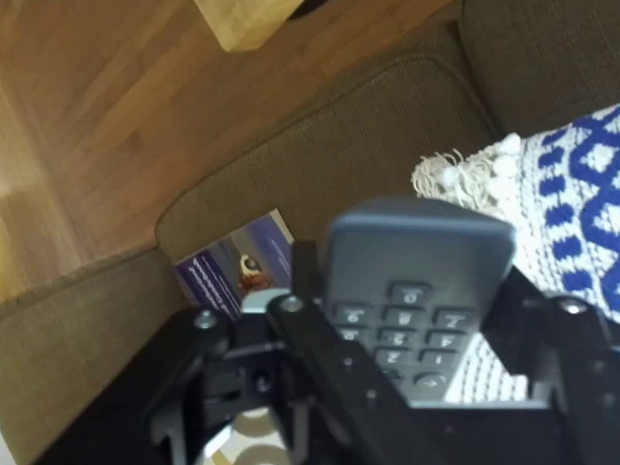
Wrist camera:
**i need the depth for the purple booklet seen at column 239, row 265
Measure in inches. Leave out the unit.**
29.8

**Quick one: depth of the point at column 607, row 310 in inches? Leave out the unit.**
14.5

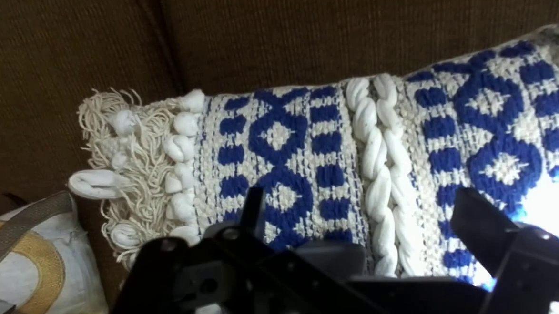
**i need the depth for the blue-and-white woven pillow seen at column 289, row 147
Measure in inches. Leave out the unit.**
9.1

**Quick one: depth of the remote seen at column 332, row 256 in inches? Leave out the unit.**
8.1

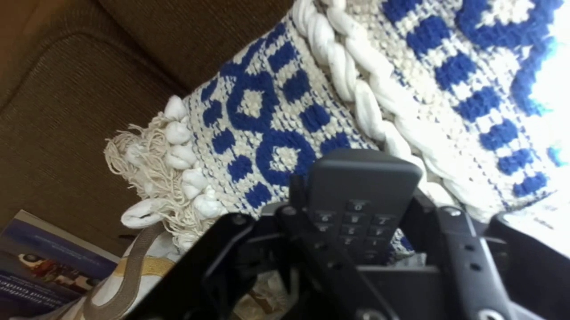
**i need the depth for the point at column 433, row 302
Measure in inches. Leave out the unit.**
3.3

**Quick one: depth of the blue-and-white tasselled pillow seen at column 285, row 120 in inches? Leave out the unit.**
7.9

